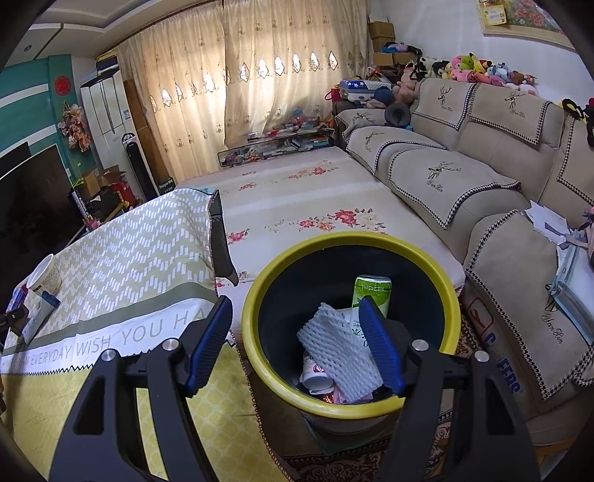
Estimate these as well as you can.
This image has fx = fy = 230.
### Let me know whether the point at x=159, y=172 is farther from the camera than 3 m.
no

### How far away from the viewer does the point at x=269, y=227 sit?
approximately 1.24 m

### Where along the depth axis is the point at x=317, y=89, counting from the camera?
approximately 2.25 m

### Where along the depth axis is the point at x=244, y=262, counting from the camera?
approximately 1.05 m

### From the camera, how far is the point at x=370, y=258?
approximately 0.31 m

### What distance is the point at x=326, y=141 from the camera at?
approximately 2.27 m

